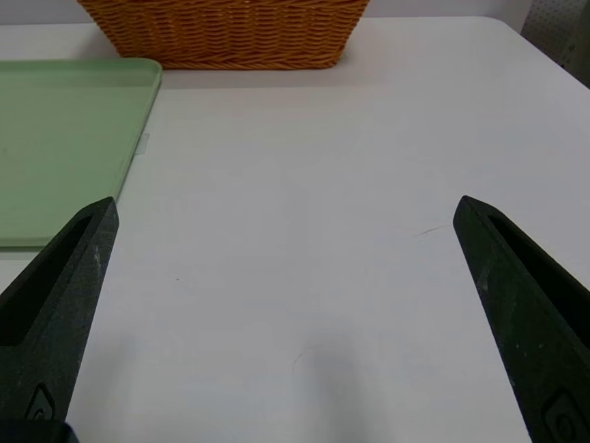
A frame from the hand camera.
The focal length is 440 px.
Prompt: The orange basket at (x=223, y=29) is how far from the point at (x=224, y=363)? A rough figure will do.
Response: 33 centimeters.

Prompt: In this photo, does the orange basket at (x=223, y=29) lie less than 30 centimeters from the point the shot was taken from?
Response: Nope.

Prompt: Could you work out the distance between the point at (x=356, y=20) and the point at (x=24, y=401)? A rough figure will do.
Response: 42 centimeters.

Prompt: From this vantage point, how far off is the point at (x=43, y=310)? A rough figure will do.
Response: 8 centimeters.

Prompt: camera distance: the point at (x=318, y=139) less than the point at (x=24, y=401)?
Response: Nope.

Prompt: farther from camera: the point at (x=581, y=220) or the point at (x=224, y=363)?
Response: The point at (x=581, y=220).

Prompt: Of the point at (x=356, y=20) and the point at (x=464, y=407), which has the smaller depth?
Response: The point at (x=464, y=407).

